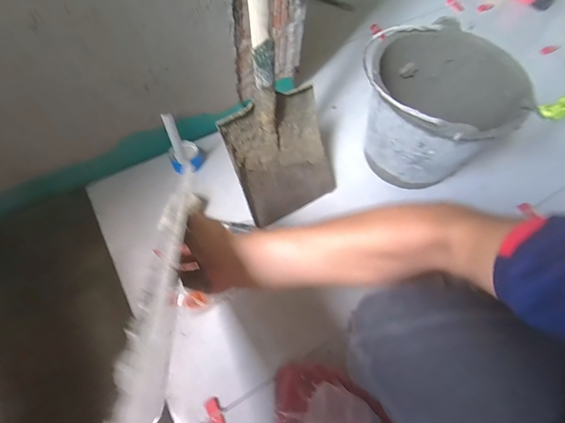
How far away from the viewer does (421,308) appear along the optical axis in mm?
239

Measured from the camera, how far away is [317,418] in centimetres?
51.9

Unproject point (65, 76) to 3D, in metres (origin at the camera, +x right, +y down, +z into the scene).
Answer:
(-0.404, -0.251, 0.608)

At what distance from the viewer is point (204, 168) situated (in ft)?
2.758

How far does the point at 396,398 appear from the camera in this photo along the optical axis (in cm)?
23.7

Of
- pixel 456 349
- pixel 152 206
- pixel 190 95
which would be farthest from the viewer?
pixel 152 206

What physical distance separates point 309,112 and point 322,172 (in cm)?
14.9

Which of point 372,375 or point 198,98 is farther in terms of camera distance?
point 198,98

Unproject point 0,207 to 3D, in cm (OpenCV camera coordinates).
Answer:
(-54.9, -0.7, 62.9)

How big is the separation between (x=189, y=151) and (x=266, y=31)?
0.395m

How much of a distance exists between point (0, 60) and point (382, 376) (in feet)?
2.363

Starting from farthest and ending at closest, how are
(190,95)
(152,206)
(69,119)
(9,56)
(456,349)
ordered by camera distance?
(152,206), (190,95), (69,119), (9,56), (456,349)

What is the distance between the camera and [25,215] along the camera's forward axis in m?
0.655

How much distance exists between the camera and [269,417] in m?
0.575

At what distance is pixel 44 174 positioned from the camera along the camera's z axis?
687 mm

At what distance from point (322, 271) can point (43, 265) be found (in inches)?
24.00

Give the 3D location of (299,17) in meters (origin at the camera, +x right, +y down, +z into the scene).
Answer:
(0.039, -0.445, 0.758)

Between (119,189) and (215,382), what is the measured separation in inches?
20.15

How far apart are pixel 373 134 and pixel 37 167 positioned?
28.80 inches

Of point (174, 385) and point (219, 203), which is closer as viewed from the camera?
point (174, 385)

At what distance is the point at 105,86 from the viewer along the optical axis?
655 millimetres

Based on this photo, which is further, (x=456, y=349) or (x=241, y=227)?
(x=241, y=227)

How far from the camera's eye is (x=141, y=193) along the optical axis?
84.3 centimetres
